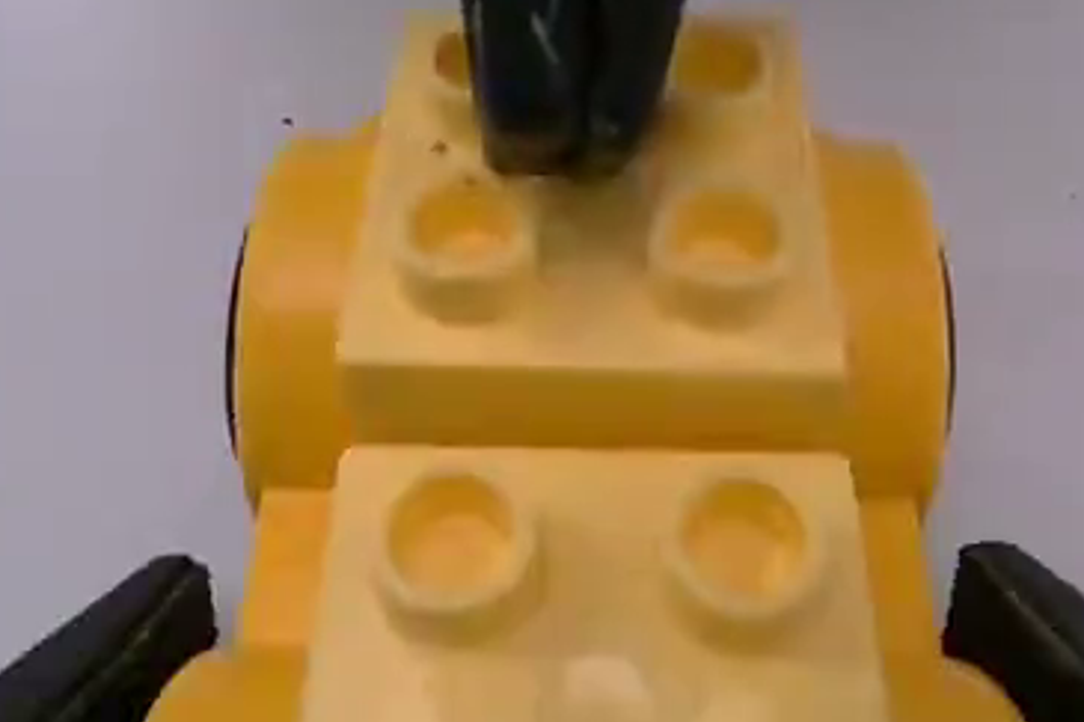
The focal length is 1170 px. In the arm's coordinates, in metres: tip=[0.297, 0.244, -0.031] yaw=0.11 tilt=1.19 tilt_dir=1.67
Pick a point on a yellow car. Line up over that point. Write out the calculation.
Yellow car: at (592, 387)
Going straight down, the gripper lands at: (588, 616)
Offset right in the image ≈ -0.001 m
Offset up in the image ≈ 0.002 m
Image right, in the arm's axes = (cos(yaw), sin(yaw)) = (cos(0.11), sin(0.11)) = (0.994, 0.110)
Image up, in the arm's axes = (-sin(yaw), cos(yaw)) = (-0.110, 0.994)
Move = offset right * image right + offset up * image up = -0.001 * (0.994, 0.110) + 0.002 * (-0.110, 0.994) = (-0.001, 0.002) m
Target = tip + move = (0.297, 0.244) + (-0.001, 0.002) = (0.296, 0.246) m
Distance to move = sqrt((-0.001)^2 + 0.002^2) = 0.002 m
Lined up before the move (within 0.02 m)? 0.002 < 0.02, so yes
